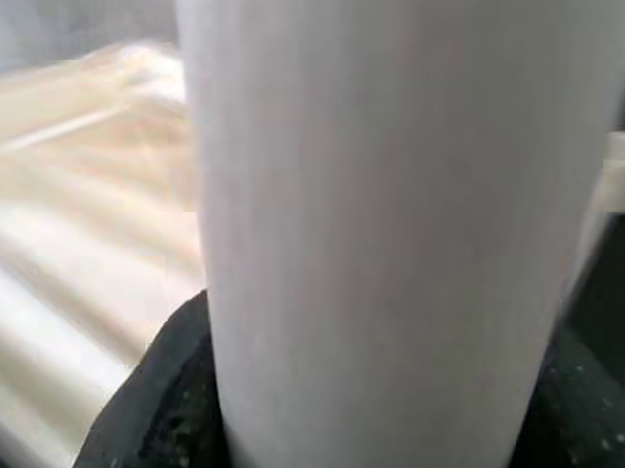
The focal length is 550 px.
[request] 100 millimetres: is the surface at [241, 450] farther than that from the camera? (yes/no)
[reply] no
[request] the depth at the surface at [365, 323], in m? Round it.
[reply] Roughly 0.05 metres.
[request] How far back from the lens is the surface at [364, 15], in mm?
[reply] It's 44 millimetres away.
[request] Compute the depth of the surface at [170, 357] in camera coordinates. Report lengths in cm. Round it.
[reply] 7 centimetres from the camera.
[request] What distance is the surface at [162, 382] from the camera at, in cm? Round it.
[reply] The surface at [162, 382] sits about 6 centimetres away.
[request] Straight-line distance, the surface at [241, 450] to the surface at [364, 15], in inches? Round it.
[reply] Approximately 2 inches.
